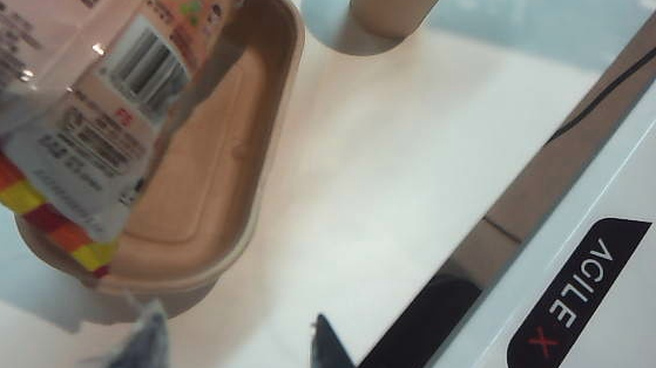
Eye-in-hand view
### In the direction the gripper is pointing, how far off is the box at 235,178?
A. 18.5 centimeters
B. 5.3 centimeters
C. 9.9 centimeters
A. 18.5 centimeters

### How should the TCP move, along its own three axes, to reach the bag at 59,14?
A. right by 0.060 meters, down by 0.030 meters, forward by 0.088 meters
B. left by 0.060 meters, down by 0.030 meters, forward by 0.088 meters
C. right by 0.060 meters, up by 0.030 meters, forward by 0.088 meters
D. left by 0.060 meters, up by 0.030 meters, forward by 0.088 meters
D. left by 0.060 meters, up by 0.030 meters, forward by 0.088 meters

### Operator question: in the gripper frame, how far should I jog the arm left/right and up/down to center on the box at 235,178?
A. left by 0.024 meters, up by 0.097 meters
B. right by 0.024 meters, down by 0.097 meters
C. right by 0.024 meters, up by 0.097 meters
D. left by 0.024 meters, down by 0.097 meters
D. left by 0.024 meters, down by 0.097 meters

